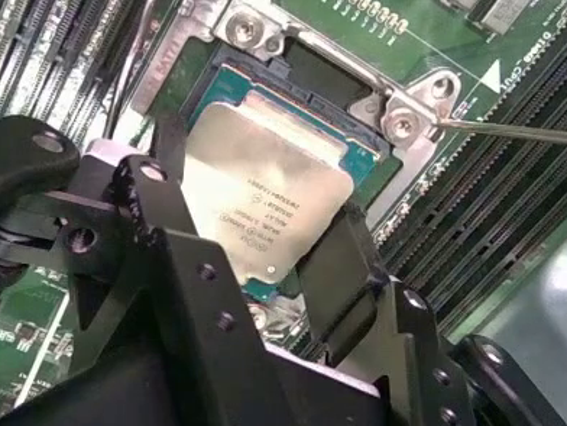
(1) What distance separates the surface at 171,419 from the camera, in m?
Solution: approximately 0.068 m
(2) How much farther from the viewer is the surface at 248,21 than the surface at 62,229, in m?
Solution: approximately 0.031 m
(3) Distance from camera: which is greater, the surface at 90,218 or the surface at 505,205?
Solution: the surface at 505,205
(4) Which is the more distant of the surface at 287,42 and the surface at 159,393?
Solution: the surface at 287,42
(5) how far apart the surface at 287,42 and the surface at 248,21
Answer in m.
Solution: approximately 0.012 m
